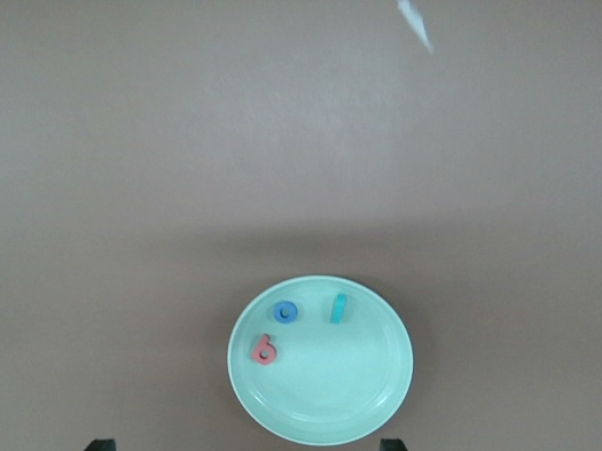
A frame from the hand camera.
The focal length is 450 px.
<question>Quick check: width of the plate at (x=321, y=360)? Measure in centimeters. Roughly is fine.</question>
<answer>About 20 centimeters.</answer>
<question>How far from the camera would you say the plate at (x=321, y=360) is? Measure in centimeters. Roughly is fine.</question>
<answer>That's 50 centimeters.</answer>
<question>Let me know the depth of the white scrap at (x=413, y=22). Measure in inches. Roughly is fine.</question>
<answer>The depth is 16 inches.</answer>
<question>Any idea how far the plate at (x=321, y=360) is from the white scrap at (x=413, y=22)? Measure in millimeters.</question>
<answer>approx 349 millimeters</answer>
